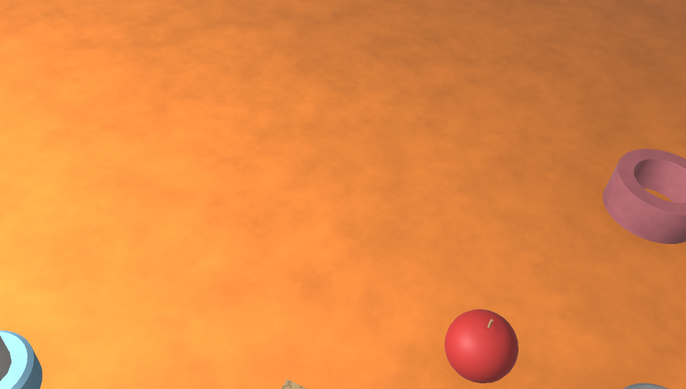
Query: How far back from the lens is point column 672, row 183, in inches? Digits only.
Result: 29.7
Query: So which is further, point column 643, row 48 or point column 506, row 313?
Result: point column 643, row 48
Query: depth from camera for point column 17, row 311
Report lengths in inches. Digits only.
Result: 22.9
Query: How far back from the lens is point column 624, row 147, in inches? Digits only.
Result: 32.8
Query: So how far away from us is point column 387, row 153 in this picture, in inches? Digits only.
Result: 31.1
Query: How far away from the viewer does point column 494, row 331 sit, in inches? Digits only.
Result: 21.0
